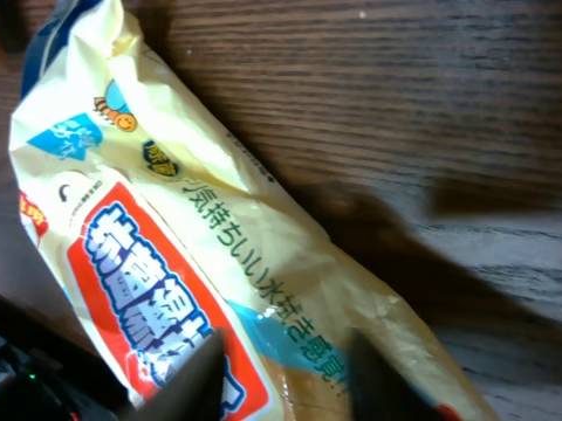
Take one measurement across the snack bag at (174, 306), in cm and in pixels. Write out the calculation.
Physical span ≈ 7.8 cm
Opposite edges: (111, 367), (290, 198)
Span in pixels = √((290 − 111)² + (367 − 198)²) = 246 px
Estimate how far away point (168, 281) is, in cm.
11.2
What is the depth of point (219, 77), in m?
0.123
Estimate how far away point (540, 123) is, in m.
0.084
